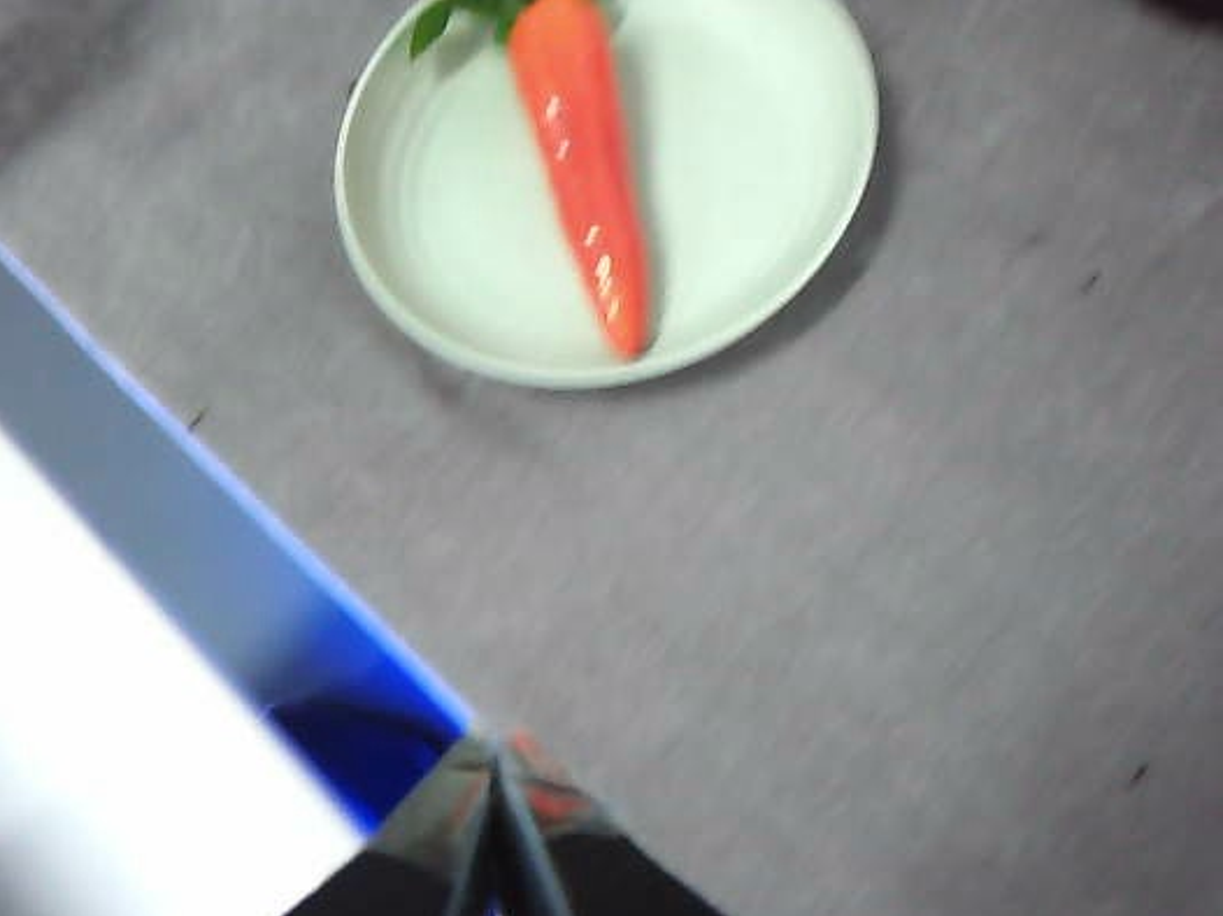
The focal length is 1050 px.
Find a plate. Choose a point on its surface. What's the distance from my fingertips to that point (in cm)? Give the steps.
Where the fingertips would meet: pixel (496, 754), depth ≈ 13.4 cm
Plate: pixel (733, 161), depth ≈ 39.8 cm
Forward = object depth - fingertip depth = 39.8 - 13.4 = 26.4 cm
Right of the fingertips ≈ 8.9 cm
Down from the fingertips ≈ -17.4 cm
Total distance = √(forward² + right² + down²) = √(26.4² + 8.9² + (-17.4)²) = 32.8 cm
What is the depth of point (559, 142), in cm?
37.9
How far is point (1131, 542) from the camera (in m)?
0.334
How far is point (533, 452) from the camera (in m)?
0.382
